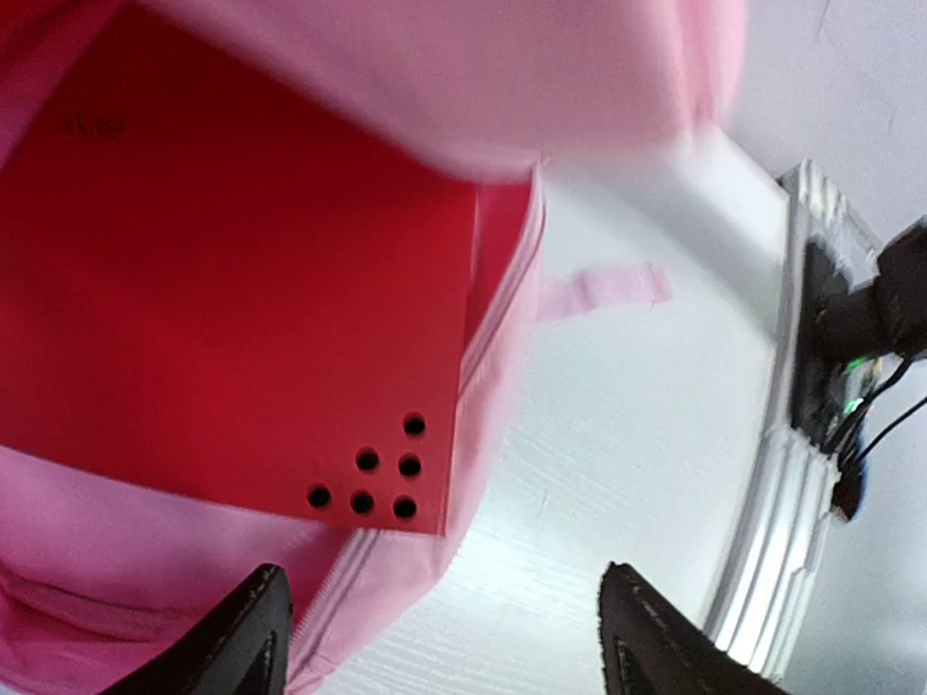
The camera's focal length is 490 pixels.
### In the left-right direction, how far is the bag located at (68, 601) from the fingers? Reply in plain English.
The arm's lateral step to align the jaws with the bag located at (68, 601) is 166 millimetres to the left.

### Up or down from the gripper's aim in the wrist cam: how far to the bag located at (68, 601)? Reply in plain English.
For the arm to point straight at the bag located at (68, 601), its up/down shift in the gripper's own frame is 79 millimetres down.

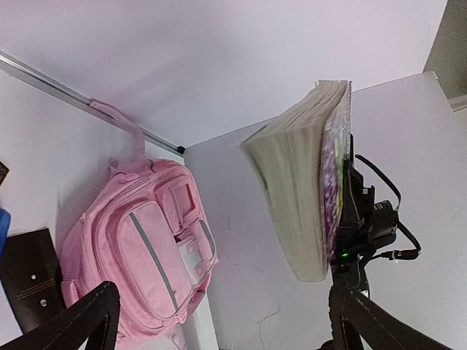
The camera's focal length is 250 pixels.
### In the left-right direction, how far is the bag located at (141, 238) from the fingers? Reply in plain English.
The arm's lateral step to align the jaws with the bag is 149 millimetres to the left.

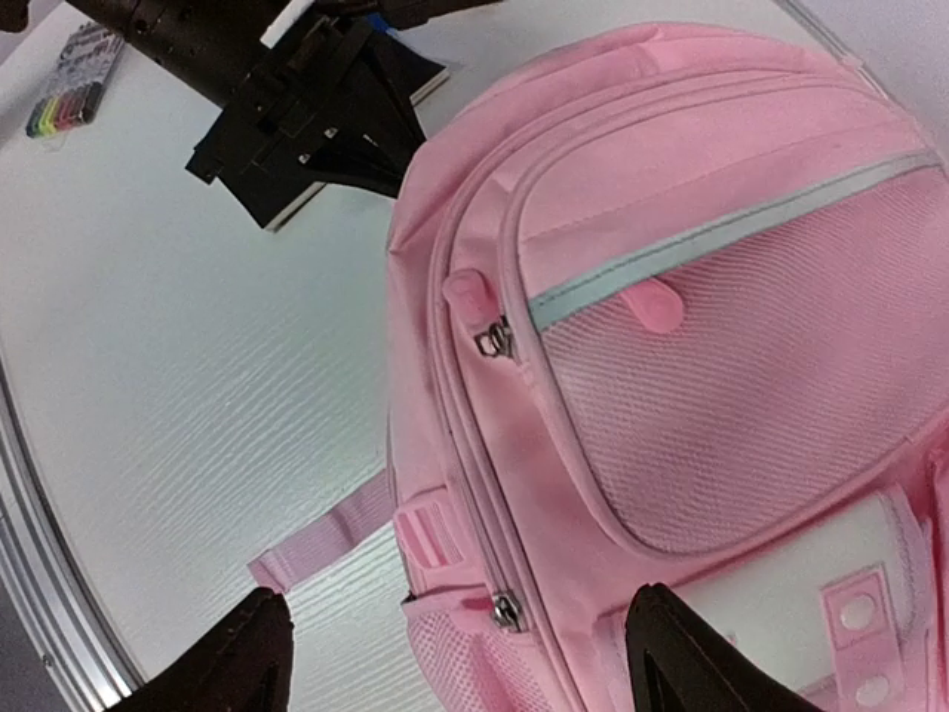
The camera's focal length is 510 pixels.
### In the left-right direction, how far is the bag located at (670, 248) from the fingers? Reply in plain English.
The arm's lateral step to align the jaws with the bag is 64 millimetres to the right.

